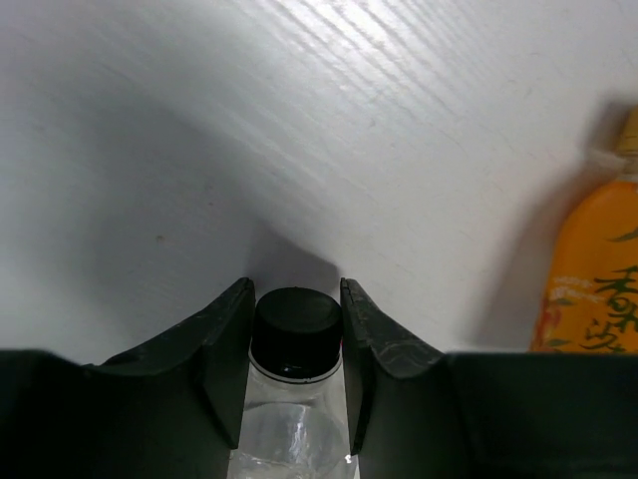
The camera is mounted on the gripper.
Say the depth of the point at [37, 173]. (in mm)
116mm
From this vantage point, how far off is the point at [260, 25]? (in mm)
109mm
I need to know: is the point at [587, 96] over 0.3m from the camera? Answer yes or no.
no
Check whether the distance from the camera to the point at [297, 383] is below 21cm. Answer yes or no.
yes
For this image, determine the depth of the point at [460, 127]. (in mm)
135mm
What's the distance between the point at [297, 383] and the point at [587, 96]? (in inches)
5.6in
